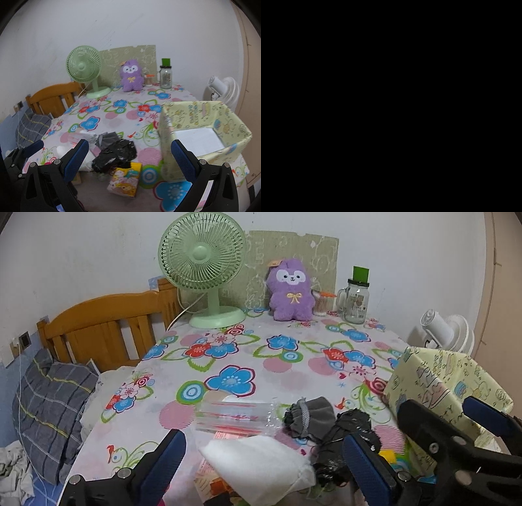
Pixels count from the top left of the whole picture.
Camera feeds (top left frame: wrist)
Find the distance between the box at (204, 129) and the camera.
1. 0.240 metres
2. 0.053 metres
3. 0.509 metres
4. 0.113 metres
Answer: 1
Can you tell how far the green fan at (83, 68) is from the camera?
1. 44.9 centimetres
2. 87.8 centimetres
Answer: 1
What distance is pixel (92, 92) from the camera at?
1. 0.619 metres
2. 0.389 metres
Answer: 1
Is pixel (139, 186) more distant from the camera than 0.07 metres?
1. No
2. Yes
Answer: 2
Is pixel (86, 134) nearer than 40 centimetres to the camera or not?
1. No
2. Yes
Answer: 2
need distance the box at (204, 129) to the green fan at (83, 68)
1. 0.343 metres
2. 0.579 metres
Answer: 2
